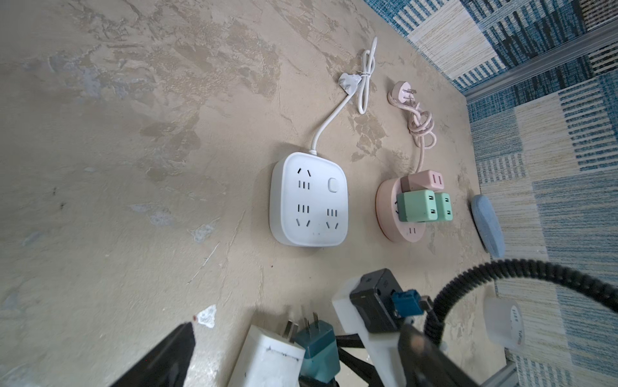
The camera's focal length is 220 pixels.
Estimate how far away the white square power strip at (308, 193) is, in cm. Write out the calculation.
Physical size ≈ 9.7 cm
Edge pixels: (307, 246), (310, 154)
Size in pixels = √((310 − 307)² + (246 − 154)²) = 92 px
Depth = focal length × physical size ÷ size in pixels = 220 × 9.7 ÷ 92 = 23.2 cm
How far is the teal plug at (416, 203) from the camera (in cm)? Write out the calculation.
Physical size ≈ 4.1 cm
Edge pixels: (415, 191), (418, 221)
Size in pixels = √((418 − 415)² + (221 − 191)²) = 30 px
Depth = focal length × physical size ÷ size in pixels = 220 × 4.1 ÷ 30 = 30.1 cm
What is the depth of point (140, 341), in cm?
16.7
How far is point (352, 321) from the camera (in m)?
0.164
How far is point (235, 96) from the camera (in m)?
0.248
